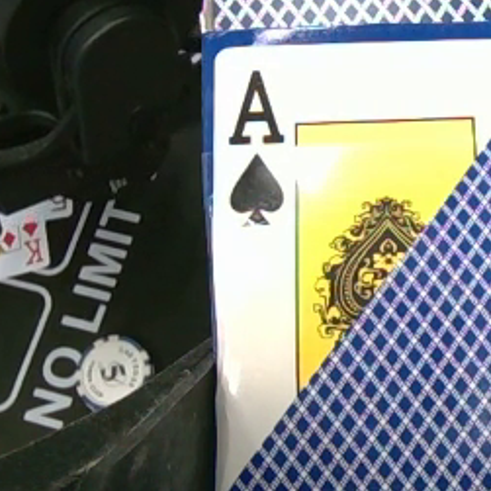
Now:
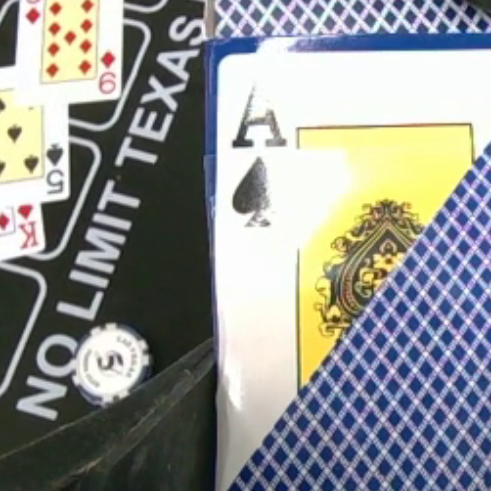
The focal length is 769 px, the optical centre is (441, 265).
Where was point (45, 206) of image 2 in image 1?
[50, 223]
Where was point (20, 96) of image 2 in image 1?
hidden
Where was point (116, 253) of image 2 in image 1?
[118, 267]
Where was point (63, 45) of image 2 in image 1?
hidden
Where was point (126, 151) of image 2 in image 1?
hidden
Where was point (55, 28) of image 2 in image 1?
hidden
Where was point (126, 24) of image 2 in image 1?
hidden
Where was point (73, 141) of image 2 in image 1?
hidden
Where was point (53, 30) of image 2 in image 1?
hidden
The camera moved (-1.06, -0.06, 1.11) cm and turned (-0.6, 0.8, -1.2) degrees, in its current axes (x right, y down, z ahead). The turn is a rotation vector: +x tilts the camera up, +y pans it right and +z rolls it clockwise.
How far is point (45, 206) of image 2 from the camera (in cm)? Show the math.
Match in image 1: (50, 223)
Lens distortion: small
With the camera's turn undone = (50, 223) rotated by (0.6, -0.8, 1.2) degrees = (37, 206)
Shift in x = 37 - 45 = -8 px, too small to triangulate
Depth by eye ≈ 42.2 cm
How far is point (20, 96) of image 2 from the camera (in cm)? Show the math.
Match in image 1: hidden, so can't triangulate
Depth by eye ≈ 43.9 cm
